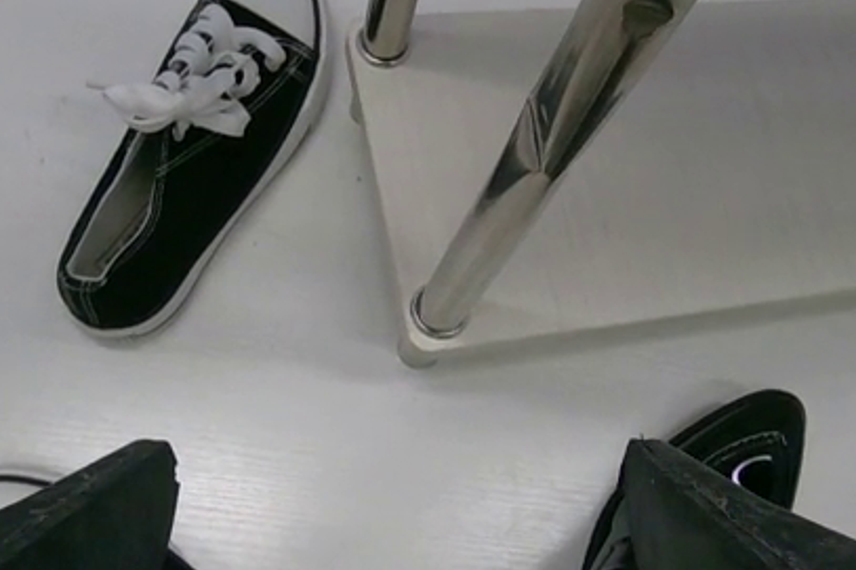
Query: How far must I translate sideways so my jaws align with the black canvas sneaker seen at (236, 99) in m? Round it. Format: JSON Positive means right.
Result: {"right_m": -0.10}
Query: How far does the arm still need to advance before the fingertips are even with the black canvas sneaker seen at (236, 99) in m? Round it. Format: JSON
Result: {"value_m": 0.31}
